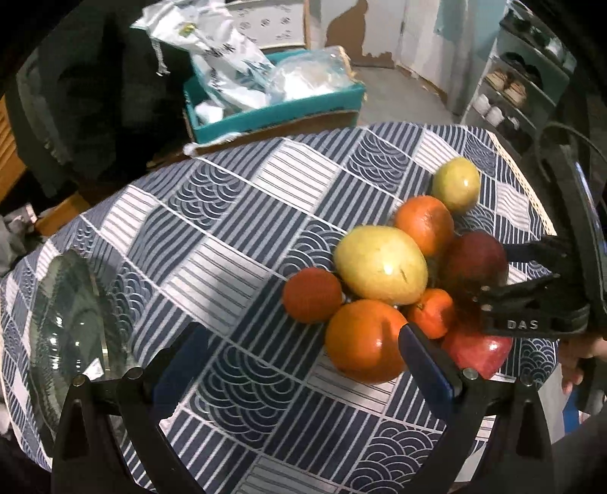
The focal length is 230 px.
Q: What is the Euclidean distance between the patterned tablecloth at (x=235, y=228) and the point at (x=180, y=274)?
A: ~7.1 cm.
Q: Is the small tangerine at (x=432, y=312) more remote from the camera than the patterned tablecloth at (x=235, y=228)? Write 1 for yes and 0 for no.
A: 0
Q: Roughly how far is the yellow mango at (x=380, y=265) from the small tangerine at (x=432, y=312) in the actual scene?
A: ~6.3 cm.
Q: Tell me the depth offset from the point at (x=180, y=274) to the teal crate at (x=273, y=110).
A: ~15.4 cm.
Q: From where this photo was taken, how far away is the yellow mango at (x=380, y=265)?
A: ~15.5 cm.
Q: Tell me how far into the scene the point at (x=274, y=107) sits, measured from the camera.
A: ~34.1 cm.
